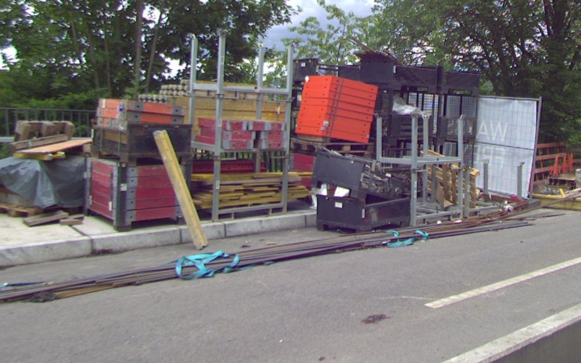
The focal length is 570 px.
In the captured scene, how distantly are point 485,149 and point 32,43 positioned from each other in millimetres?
8934

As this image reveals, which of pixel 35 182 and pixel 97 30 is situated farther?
pixel 97 30

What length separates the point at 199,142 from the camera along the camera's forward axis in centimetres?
793

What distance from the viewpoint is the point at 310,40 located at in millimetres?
18765

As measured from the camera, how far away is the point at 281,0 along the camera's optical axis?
417 inches

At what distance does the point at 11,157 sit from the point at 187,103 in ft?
7.62

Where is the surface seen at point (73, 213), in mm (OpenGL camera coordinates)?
(-2848, -384, -7866)

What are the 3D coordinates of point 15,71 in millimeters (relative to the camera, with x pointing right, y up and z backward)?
(-4608, 1803, -9893)

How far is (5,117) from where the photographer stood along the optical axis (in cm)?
1004

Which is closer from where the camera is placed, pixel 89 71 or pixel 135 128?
pixel 135 128

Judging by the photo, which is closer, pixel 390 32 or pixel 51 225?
pixel 51 225

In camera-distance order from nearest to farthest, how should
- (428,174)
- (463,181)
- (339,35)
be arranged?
(463,181)
(428,174)
(339,35)

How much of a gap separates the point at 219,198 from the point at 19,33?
19.3 ft

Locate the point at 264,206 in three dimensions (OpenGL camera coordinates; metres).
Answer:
(-0.35, -0.32, -8.07)

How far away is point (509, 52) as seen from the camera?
1955cm

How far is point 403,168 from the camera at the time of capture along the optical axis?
9.92m

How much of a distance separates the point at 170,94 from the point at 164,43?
11.0 ft

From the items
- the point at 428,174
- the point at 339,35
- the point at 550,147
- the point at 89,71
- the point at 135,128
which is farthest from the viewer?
the point at 550,147

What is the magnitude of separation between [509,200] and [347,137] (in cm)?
291

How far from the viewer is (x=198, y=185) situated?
26.2 ft

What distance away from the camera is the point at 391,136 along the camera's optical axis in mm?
9630

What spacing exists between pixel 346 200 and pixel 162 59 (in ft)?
17.1

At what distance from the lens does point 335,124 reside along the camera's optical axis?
9132 millimetres
